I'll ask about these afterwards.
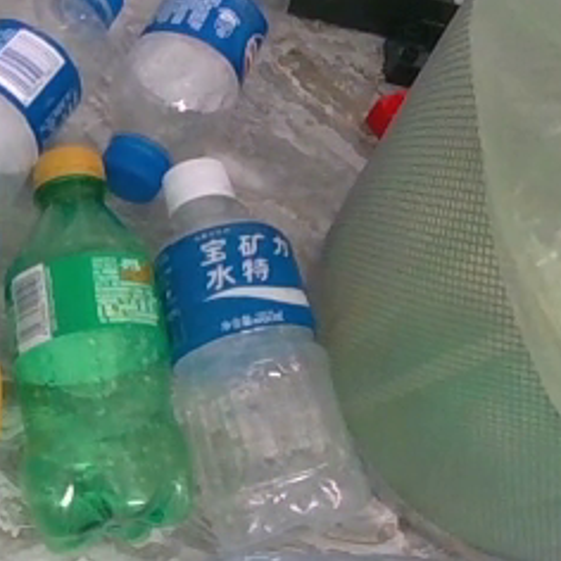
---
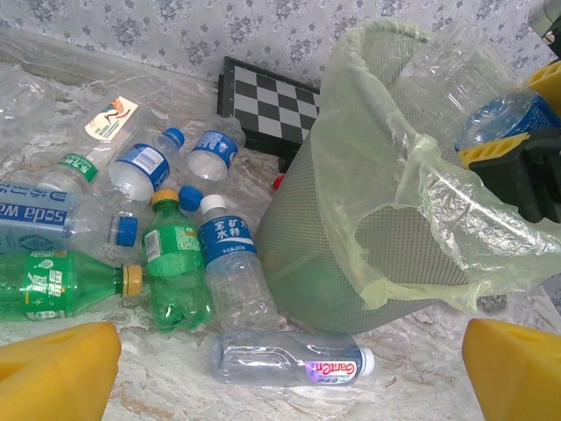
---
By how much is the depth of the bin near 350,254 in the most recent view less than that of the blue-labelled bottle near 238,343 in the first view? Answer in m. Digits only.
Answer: 0.083
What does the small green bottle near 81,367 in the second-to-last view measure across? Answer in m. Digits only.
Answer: 0.056
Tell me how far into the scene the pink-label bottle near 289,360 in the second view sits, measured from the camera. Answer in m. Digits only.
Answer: 0.342
